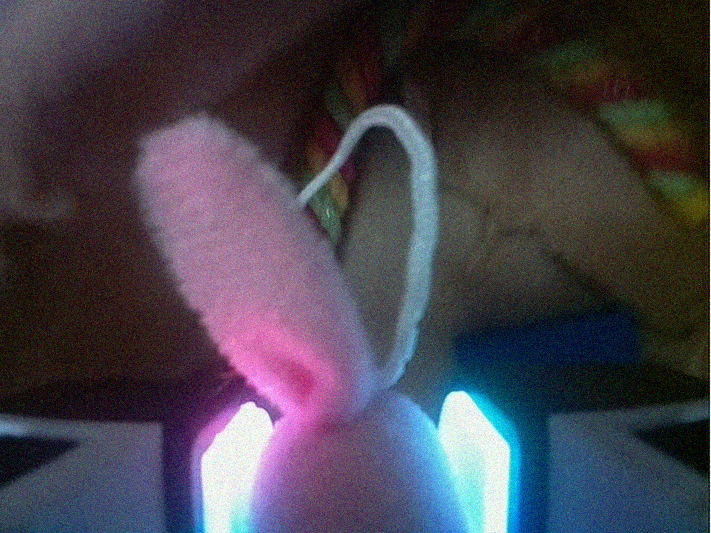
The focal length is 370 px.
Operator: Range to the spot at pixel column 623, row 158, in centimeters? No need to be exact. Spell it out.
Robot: Thirteen centimetres.
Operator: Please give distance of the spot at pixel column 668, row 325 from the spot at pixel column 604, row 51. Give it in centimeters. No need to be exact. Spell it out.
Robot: Eleven centimetres.
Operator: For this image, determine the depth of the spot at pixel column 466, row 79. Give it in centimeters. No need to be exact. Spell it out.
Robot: Fifteen centimetres.
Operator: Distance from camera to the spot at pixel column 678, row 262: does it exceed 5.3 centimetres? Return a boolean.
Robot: True
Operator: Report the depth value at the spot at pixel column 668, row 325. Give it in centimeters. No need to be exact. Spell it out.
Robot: Thirteen centimetres.
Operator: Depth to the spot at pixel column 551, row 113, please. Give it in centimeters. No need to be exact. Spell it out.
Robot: Fourteen centimetres.
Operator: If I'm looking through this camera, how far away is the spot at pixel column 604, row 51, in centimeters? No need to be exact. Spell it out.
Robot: Twelve centimetres.
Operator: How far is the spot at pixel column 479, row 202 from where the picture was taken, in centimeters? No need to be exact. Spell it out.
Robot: Fifteen centimetres.
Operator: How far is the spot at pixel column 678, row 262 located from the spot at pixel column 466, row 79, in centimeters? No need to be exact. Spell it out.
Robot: Eleven centimetres.
